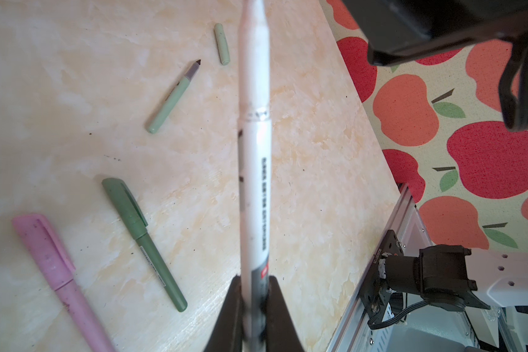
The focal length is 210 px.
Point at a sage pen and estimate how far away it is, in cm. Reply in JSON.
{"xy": [121, 196], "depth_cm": 18.8}
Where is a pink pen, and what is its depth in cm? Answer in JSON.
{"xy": [33, 226], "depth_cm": 15.3}
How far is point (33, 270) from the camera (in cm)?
15.6
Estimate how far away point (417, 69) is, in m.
0.52
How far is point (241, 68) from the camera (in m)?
0.06
